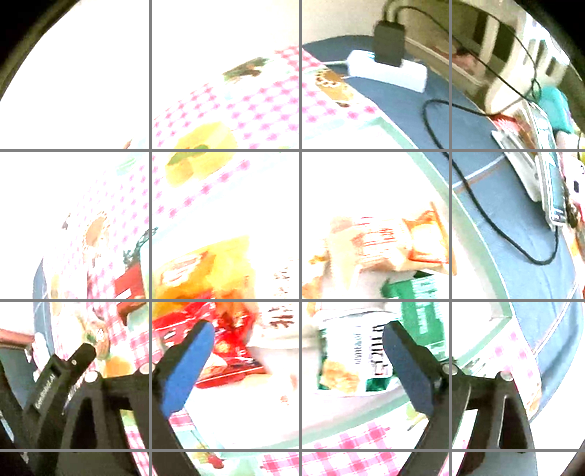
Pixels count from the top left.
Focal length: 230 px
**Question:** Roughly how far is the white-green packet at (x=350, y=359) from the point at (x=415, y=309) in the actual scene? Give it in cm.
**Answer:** 5.6 centimeters.

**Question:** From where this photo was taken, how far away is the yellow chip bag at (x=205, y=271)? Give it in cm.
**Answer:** 15.6 centimeters.

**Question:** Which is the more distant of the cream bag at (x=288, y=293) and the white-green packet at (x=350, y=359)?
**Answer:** The cream bag.

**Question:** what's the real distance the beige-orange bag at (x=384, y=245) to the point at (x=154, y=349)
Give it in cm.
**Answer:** 24.8 centimeters.

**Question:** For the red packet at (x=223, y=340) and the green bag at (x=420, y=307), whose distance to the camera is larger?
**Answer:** The red packet.

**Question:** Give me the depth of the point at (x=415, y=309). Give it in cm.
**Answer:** 13.7 centimeters.

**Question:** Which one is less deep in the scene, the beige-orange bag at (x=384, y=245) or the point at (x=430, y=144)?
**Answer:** The beige-orange bag at (x=384, y=245).

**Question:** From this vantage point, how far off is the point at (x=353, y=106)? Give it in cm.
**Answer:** 22.0 centimeters.

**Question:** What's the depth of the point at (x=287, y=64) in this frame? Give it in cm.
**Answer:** 25.5 centimeters.

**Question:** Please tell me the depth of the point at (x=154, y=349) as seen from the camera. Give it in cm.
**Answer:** 19.9 centimeters.

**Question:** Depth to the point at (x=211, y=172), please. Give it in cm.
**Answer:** 23.3 centimeters.

